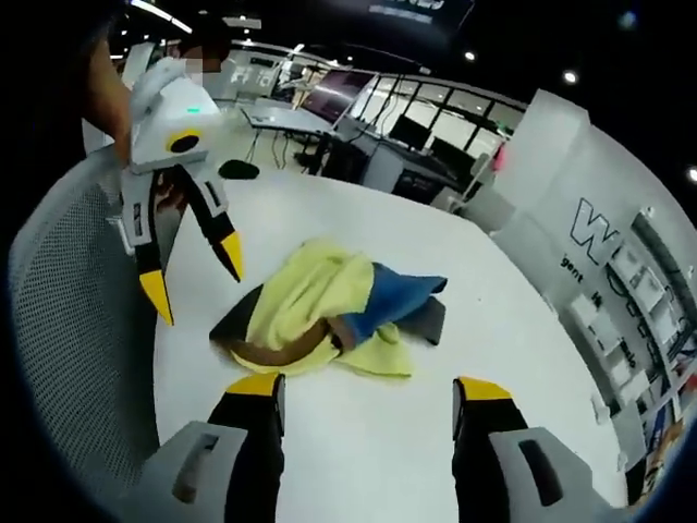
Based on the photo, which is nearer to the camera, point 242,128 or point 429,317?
point 429,317

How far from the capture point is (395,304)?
10.90 inches

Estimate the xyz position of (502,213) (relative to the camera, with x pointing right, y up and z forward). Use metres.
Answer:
(1.491, 0.630, 2.050)

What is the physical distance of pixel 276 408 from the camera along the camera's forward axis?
0.076 meters

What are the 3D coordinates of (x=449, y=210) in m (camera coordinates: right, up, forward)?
(0.911, 0.640, 2.209)

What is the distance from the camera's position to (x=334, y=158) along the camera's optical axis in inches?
101.71

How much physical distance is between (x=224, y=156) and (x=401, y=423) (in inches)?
118.90

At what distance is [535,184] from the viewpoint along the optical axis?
1829 mm

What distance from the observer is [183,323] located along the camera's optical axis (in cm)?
18.7

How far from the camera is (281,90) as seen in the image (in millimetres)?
3296

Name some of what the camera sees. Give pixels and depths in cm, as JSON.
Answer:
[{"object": "garment", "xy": [332, 312], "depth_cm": 25.5}]

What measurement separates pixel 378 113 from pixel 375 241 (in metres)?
5.893

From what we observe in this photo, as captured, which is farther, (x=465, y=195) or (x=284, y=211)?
(x=465, y=195)

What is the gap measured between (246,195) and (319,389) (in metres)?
0.392

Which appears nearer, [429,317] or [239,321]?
[239,321]

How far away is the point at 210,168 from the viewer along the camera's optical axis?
0.526ft

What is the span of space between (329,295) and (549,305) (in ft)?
4.771

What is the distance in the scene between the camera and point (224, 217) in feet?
0.558
